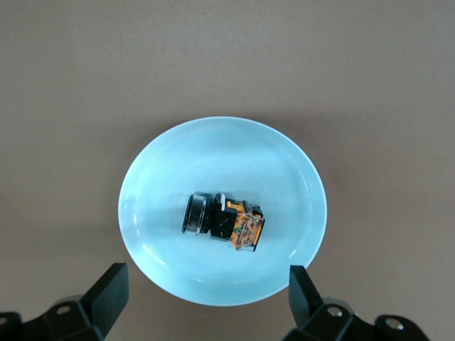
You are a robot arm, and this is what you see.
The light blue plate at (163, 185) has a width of 18.5 centimetres.
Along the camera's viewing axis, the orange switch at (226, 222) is 23.3 centimetres out.
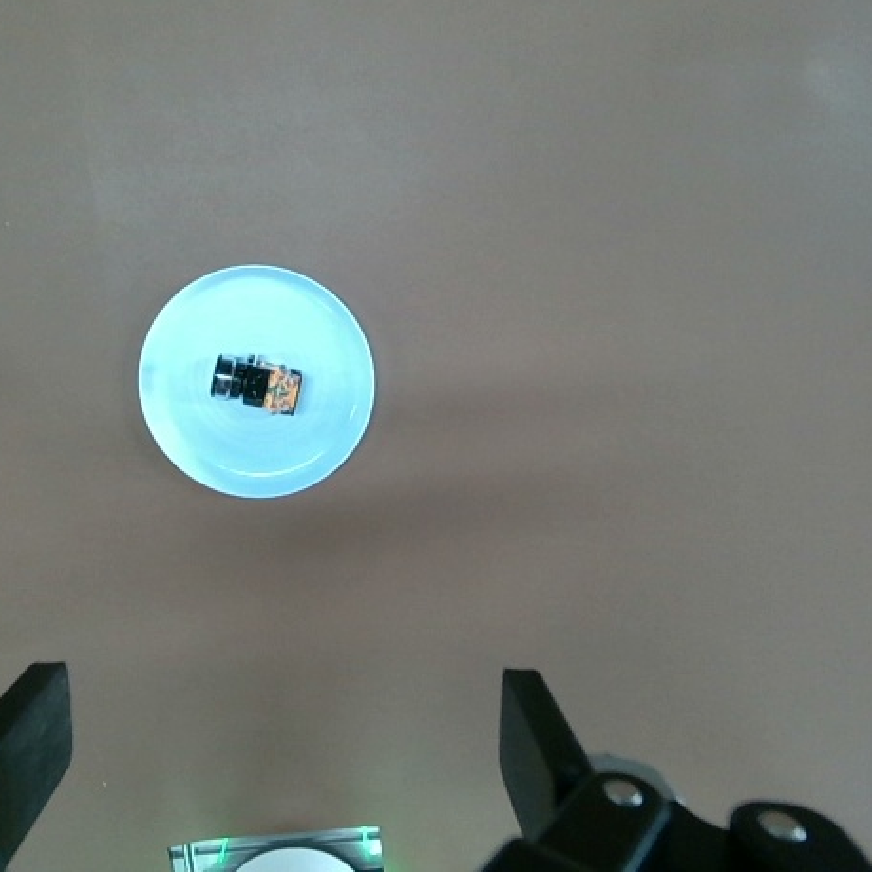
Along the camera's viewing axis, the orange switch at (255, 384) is 56.8 centimetres out.
